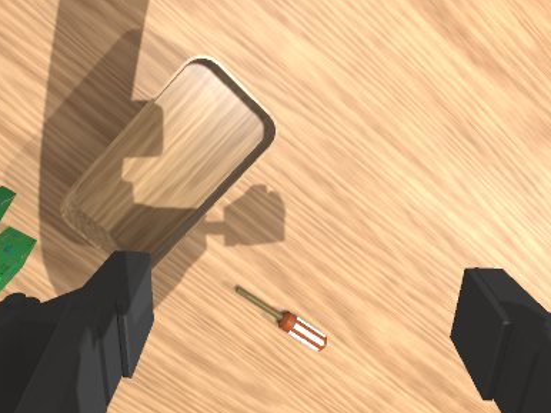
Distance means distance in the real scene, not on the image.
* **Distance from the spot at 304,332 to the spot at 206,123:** 18.8 cm
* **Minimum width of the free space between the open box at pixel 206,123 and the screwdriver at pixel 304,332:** 6.6 cm
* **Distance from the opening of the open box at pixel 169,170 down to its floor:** 3.5 cm
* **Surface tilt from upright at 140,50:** 90 deg
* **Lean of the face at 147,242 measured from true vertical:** 90 deg
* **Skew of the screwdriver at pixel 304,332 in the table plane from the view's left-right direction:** 38 deg
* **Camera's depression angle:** 72 deg
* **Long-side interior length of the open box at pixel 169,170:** 14.9 cm
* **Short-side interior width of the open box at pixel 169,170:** 7.9 cm
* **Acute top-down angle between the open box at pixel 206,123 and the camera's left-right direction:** 45 deg
